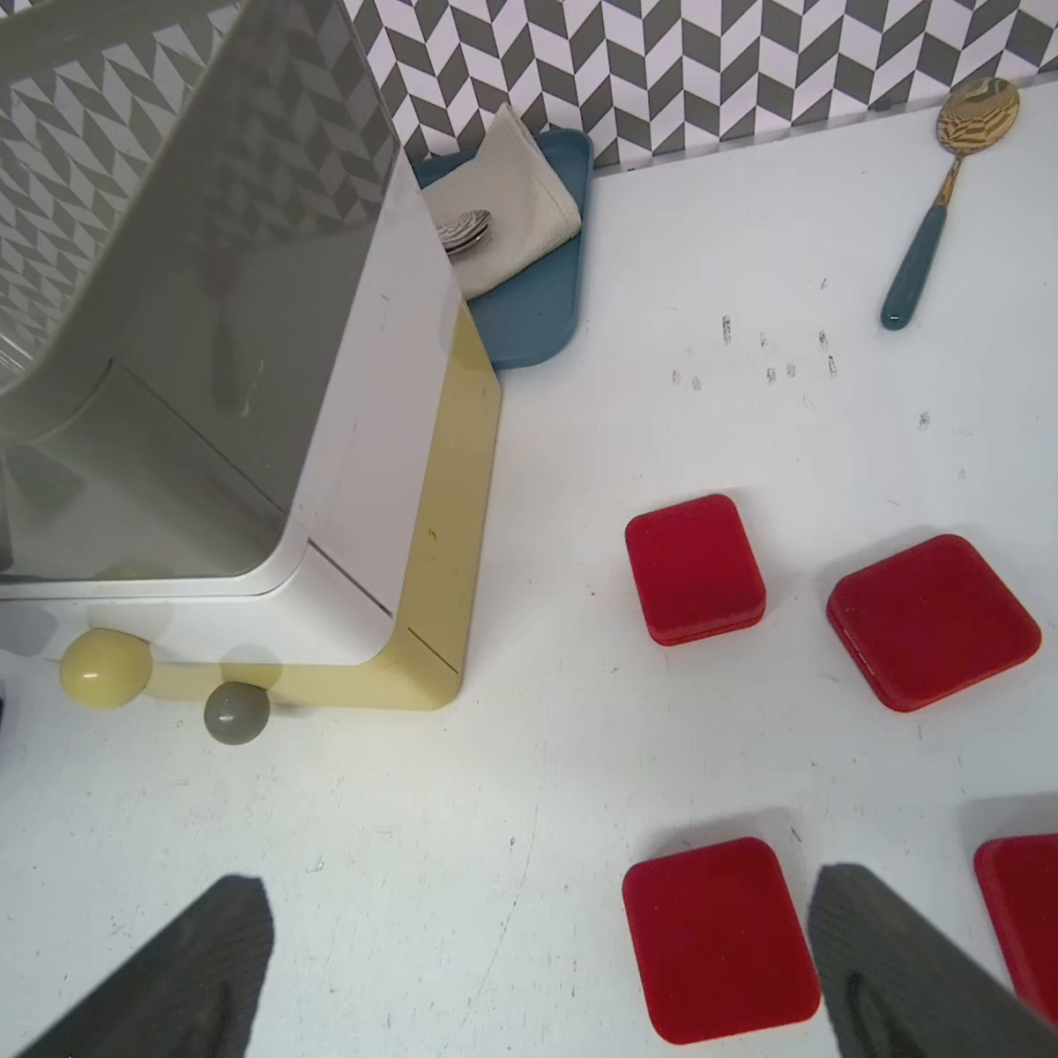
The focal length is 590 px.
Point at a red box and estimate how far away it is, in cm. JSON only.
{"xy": [689, 548], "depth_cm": 27.6}
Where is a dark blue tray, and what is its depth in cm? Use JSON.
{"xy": [525, 314], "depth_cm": 39.6}
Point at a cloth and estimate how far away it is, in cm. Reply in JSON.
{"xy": [507, 182], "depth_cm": 43.3}
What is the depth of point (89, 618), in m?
0.214
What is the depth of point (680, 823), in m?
0.245
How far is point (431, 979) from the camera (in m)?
0.244
